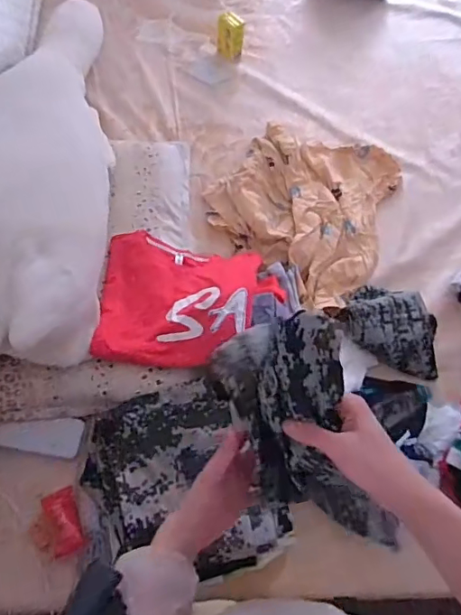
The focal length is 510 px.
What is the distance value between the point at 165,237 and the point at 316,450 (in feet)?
2.354

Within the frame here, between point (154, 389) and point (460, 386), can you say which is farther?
point (460, 386)

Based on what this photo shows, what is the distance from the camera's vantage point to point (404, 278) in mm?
1165

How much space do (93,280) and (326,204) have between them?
21.78 inches

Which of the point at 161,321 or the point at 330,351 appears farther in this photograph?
the point at 161,321

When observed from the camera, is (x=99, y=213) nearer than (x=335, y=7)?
Yes

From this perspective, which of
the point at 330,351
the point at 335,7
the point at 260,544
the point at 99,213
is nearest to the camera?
the point at 330,351

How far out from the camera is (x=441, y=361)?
1.105 m

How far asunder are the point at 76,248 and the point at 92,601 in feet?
1.762

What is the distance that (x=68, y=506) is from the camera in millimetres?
890

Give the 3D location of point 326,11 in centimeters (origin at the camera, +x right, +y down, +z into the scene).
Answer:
(27.9, -86.4, 146.0)

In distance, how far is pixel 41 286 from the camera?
2.644ft

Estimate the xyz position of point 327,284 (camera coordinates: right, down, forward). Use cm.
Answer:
(20.4, -5.0, 107.1)

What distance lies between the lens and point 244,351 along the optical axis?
21.91 inches

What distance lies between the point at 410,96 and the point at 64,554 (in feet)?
4.396

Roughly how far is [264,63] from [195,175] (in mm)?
448

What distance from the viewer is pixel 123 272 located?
1.001 metres

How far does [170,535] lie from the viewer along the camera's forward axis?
0.520 m

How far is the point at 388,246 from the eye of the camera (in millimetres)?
1195

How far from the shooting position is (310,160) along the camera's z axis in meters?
1.238

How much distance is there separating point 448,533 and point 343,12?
1.491 metres

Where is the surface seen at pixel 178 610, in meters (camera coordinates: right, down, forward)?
(-0.050, 0.286, 0.494)

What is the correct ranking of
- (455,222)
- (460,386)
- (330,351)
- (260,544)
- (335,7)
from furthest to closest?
1. (335,7)
2. (455,222)
3. (460,386)
4. (260,544)
5. (330,351)
